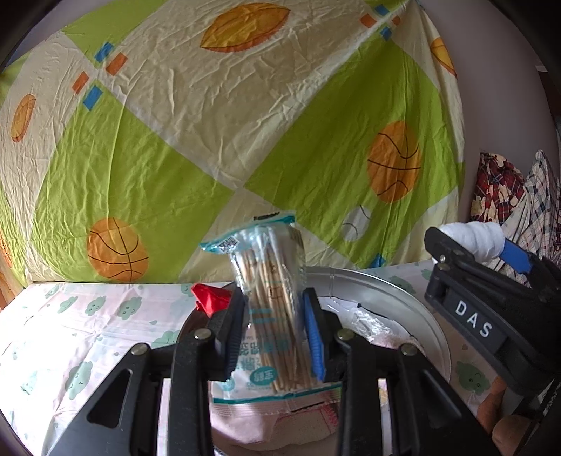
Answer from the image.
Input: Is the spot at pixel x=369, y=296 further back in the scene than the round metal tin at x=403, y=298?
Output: yes
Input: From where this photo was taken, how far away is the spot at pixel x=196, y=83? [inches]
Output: 9.5 in
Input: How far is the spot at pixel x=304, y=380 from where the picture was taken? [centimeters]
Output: 9.4 cm
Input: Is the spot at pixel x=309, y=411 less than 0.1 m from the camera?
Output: no
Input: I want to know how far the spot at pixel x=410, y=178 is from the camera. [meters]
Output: 0.355 m
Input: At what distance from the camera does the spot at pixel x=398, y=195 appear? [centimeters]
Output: 36.6 cm
